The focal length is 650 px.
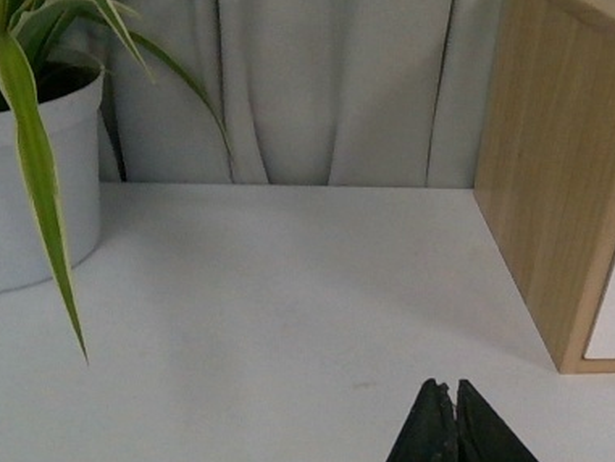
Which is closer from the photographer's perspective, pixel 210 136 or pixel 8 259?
pixel 8 259

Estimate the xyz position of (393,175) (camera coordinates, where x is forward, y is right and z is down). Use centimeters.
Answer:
(62.3, 8.3, -5.3)

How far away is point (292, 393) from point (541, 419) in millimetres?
148

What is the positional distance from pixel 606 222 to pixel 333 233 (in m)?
0.270

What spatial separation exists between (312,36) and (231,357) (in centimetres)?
29.0

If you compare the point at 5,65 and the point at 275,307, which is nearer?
the point at 5,65

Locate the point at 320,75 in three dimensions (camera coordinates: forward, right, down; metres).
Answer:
(0.580, 0.013, -0.136)

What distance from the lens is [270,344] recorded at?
1.404 ft

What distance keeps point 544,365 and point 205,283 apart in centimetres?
25.3

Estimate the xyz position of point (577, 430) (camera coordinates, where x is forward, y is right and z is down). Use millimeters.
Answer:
(350, 155, 115)

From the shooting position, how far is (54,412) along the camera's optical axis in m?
0.375

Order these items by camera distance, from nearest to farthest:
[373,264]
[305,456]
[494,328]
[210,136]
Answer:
1. [305,456]
2. [494,328]
3. [373,264]
4. [210,136]

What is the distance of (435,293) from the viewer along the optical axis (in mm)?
479

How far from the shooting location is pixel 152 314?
0.461 metres

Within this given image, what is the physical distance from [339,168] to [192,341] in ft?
0.835

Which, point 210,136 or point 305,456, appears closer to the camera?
point 305,456

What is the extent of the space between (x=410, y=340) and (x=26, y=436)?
0.237 m

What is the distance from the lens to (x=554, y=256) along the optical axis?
40.1cm

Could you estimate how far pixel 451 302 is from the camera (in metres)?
0.468

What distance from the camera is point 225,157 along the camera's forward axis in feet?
2.075

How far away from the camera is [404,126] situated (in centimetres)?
59.4

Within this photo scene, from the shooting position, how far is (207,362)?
0.413 m

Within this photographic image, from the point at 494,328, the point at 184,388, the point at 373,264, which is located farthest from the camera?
the point at 373,264
